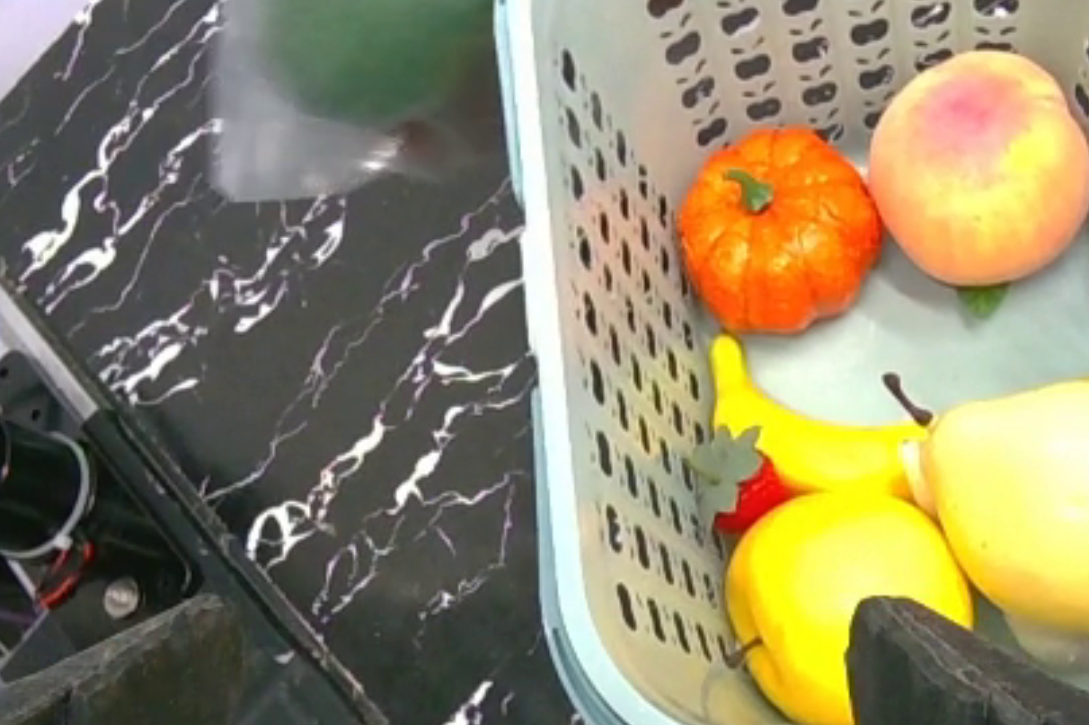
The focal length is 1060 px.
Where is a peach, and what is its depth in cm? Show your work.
Position in the image: (982, 160)
Edges: (928, 68), (1031, 273)
Size in the image = √((1031 − 928)² + (273 − 68)²) = 229 px
Real size ≈ 8.2 cm
Distance from the camera = focal length × real size / size in the image = 1060 × 8.2 / 229 = 38.0 cm
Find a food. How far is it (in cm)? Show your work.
Position in the image: (777, 214)
Edges: (691, 275), (864, 188)
Size in the image = √((864 − 691)² + (275 − 188)²) = 194 px
Real size ≈ 7.2 cm
Distance from the camera = focal length × real size / size in the image = 1060 × 7.2 / 194 = 39.3 cm
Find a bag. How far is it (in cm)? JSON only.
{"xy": [394, 106], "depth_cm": 54.9}
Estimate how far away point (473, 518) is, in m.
0.47
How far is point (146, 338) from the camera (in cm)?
55.8
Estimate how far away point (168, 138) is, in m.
0.60
